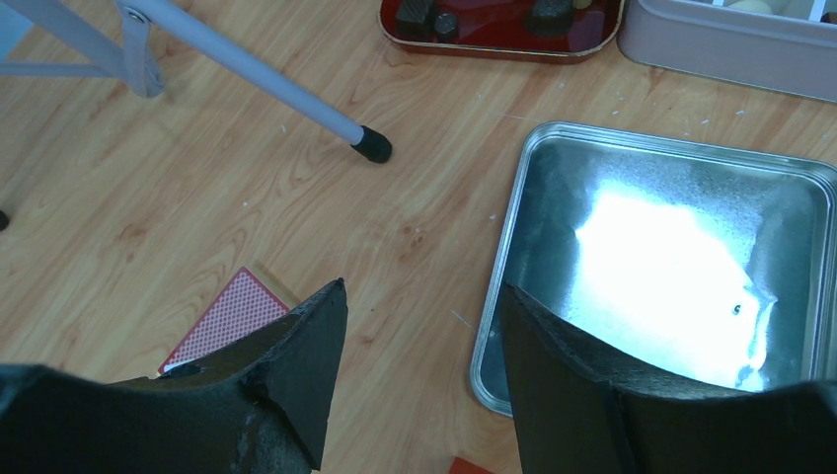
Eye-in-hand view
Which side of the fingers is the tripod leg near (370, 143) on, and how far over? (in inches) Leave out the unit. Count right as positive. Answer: -1.4
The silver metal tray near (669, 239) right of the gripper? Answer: Yes.
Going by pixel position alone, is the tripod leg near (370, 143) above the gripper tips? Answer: Yes.
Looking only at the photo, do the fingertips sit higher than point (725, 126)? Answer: No.
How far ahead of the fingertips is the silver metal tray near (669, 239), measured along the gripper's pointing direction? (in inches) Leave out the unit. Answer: 3.3
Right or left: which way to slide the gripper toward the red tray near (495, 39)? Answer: right
